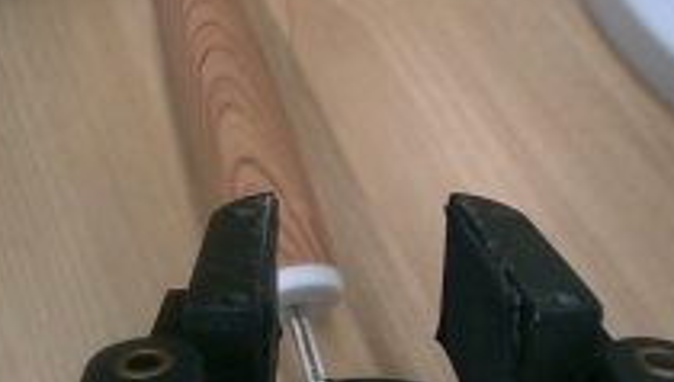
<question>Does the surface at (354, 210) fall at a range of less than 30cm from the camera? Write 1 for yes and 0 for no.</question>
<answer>1</answer>
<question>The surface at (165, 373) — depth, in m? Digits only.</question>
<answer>0.066</answer>
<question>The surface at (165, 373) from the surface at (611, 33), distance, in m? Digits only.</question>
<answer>0.142</answer>
